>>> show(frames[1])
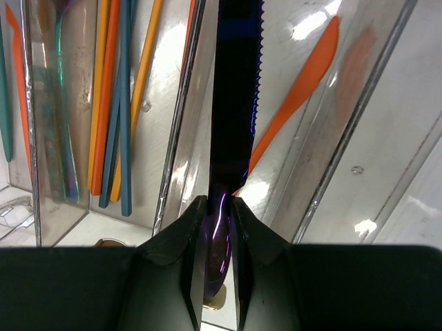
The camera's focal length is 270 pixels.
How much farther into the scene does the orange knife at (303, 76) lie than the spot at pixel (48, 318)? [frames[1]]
around 5.5 inches
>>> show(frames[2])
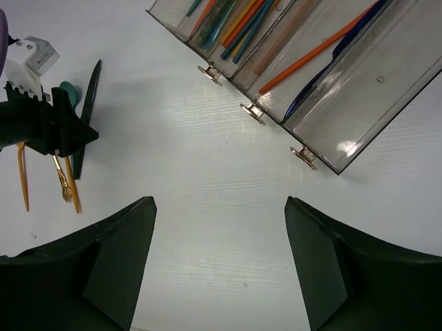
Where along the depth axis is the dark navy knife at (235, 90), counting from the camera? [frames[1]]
around 4.6 inches
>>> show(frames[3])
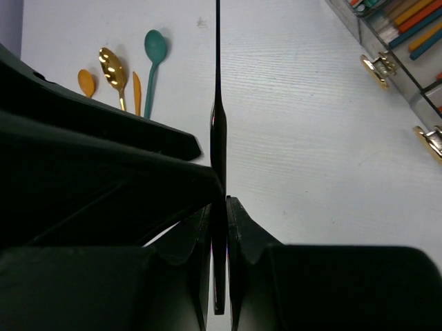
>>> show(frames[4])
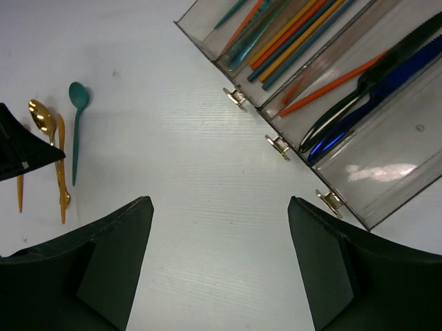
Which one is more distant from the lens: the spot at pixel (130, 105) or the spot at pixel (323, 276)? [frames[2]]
the spot at pixel (130, 105)
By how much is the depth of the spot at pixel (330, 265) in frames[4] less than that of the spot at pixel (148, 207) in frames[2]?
1.8 inches
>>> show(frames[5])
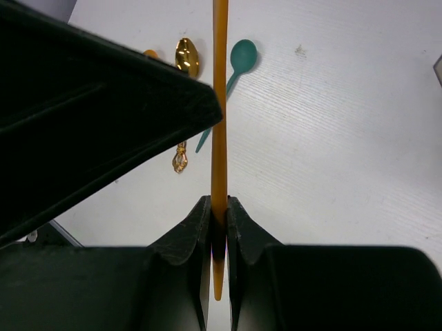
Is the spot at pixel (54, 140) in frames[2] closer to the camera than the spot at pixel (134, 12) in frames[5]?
yes
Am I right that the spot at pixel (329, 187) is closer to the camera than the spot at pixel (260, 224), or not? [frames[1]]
no
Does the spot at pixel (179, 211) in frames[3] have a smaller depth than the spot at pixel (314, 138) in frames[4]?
yes
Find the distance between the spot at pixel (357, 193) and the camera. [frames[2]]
around 12.4 inches
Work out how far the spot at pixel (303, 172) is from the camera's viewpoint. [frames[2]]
around 13.3 inches
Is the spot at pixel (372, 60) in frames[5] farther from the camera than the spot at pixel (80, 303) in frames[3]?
yes
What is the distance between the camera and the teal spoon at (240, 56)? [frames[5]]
around 15.1 inches
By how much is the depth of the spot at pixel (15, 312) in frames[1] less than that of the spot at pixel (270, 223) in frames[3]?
11.9 inches
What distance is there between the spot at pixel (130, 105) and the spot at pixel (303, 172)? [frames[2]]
around 11.5 inches
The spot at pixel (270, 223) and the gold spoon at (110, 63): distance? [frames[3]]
around 13.4 inches
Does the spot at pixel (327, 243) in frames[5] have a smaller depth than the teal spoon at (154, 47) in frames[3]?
yes
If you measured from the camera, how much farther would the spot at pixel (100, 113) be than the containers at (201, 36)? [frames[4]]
around 2.7 inches
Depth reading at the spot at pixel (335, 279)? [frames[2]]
around 3.3 inches
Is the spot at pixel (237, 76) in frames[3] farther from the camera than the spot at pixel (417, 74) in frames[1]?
yes
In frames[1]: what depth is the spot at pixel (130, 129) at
around 7.8 inches
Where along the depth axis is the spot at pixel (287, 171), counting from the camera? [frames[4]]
around 13.1 inches
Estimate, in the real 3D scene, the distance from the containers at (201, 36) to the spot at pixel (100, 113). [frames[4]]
around 8.3 inches
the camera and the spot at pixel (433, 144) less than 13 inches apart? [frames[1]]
yes
